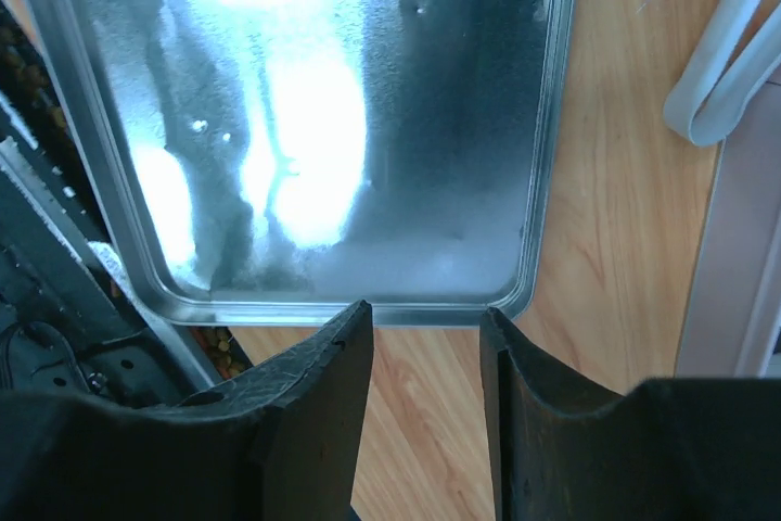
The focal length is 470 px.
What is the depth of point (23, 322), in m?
0.227
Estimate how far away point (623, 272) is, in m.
0.228
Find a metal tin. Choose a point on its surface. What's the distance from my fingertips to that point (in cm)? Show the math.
Where the fingertips would meet: at (424, 314), depth ≈ 14.9 cm
Metal tin: at (315, 136), depth ≈ 19.2 cm
Forward = object depth - fingertip depth = 19.2 - 14.9 = 4.3 cm
Right of the fingertips ≈ -4.7 cm
Down from the fingertips ≈ -6.8 cm
Straight-line distance = √(forward² + right² + down²) = √(4.3² + (-4.7)² + (-6.8)²) = 9.3 cm
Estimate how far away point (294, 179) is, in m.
0.200
